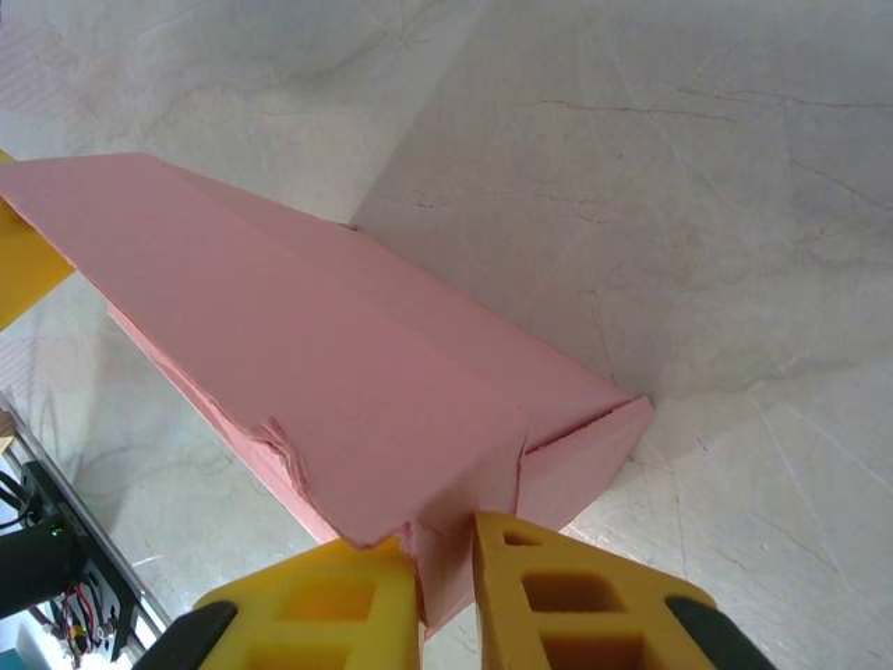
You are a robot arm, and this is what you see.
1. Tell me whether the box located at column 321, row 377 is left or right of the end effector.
left
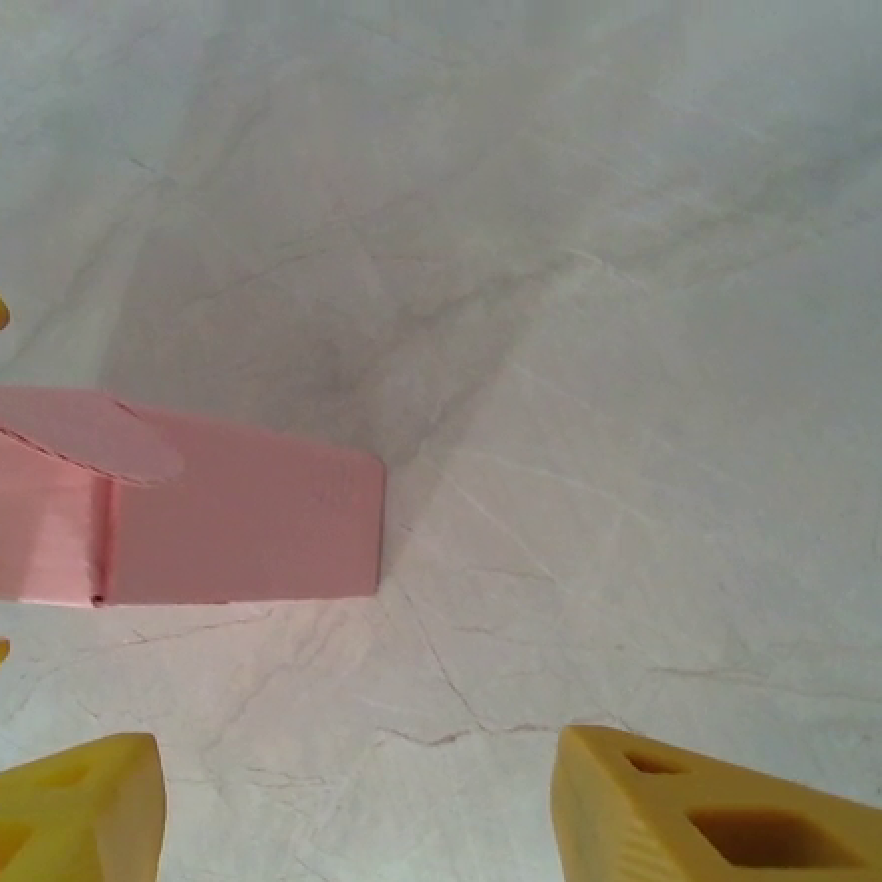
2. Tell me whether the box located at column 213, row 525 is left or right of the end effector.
left
